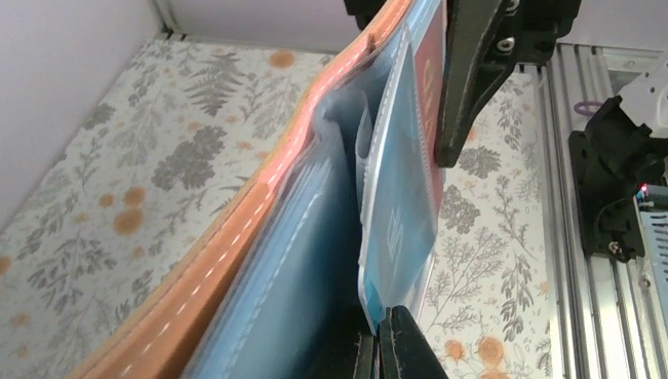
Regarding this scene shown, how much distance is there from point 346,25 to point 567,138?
0.439 metres

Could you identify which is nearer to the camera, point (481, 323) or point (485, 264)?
point (481, 323)

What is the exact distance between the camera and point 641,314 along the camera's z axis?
47.8cm

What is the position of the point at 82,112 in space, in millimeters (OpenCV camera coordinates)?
(-400, -124, 733)

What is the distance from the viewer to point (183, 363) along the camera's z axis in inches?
2.38

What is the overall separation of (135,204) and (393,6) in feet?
2.002

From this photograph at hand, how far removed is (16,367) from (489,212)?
57.8 cm

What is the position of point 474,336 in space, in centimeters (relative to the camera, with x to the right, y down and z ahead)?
(15.7, 16.3, 48.9)

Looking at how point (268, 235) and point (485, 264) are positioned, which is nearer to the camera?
point (268, 235)

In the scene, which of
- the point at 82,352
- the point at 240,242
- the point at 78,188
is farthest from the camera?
the point at 78,188

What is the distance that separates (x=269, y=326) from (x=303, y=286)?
0.010 metres

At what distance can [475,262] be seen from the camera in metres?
0.537

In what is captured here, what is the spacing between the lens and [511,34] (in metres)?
0.170

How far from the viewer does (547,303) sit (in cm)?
50.1

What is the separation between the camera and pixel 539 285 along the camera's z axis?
1.686 feet

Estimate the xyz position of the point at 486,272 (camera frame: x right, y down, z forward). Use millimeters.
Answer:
(186, 100, 529)

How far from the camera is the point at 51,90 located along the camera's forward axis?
67.1 centimetres

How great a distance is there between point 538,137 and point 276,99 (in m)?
0.414

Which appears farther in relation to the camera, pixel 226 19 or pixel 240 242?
pixel 226 19

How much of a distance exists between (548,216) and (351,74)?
0.555m

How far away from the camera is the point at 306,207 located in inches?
3.01

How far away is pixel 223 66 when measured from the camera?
785 millimetres

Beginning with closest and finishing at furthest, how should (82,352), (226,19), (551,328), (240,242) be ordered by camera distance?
(240,242) < (551,328) < (82,352) < (226,19)
